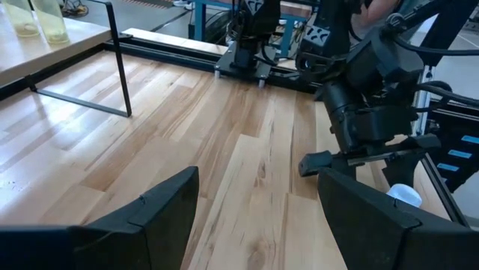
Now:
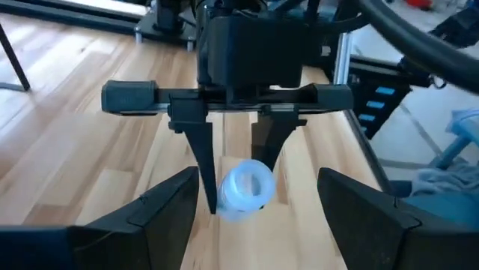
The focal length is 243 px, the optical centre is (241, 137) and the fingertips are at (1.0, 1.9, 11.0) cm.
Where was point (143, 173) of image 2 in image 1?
[215, 201]
